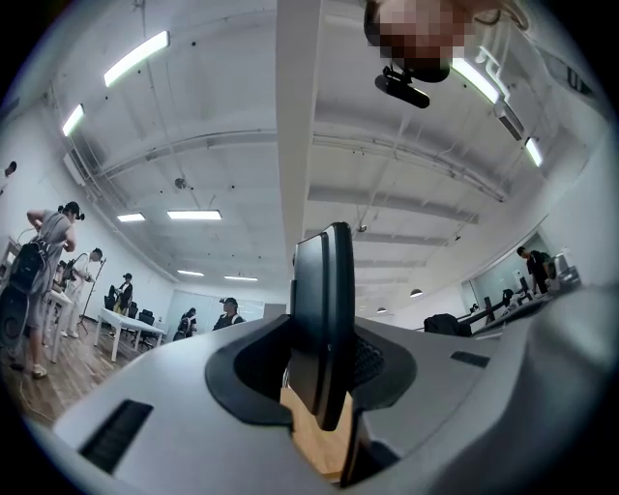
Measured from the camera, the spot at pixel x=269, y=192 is 3.00 m away.
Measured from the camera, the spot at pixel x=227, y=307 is 2.17 m away.
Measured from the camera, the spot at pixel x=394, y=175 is 2.56 m away.
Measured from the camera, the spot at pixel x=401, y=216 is 3.54 m away.
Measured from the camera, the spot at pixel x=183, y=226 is 3.81 m away.
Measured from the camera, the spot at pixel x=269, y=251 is 4.95 m away.
